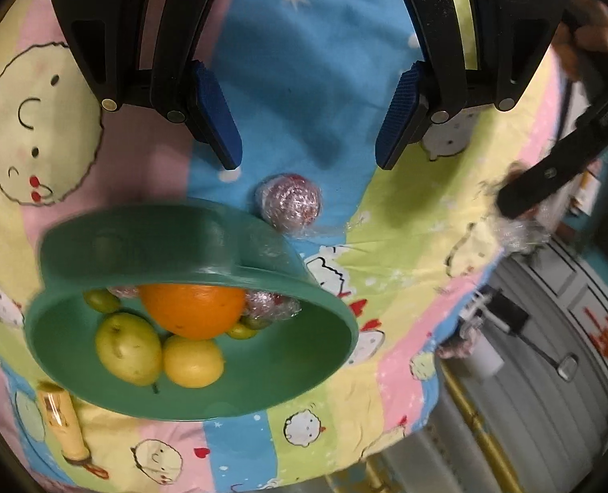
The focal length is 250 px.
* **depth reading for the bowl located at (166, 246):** 2.4 inches
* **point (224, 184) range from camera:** 5.1 inches
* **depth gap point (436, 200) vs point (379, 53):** 4.2 inches
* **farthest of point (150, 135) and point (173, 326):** Point (173, 326)
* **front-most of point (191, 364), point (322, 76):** Point (322, 76)
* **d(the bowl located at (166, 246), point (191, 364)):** 6.2 inches
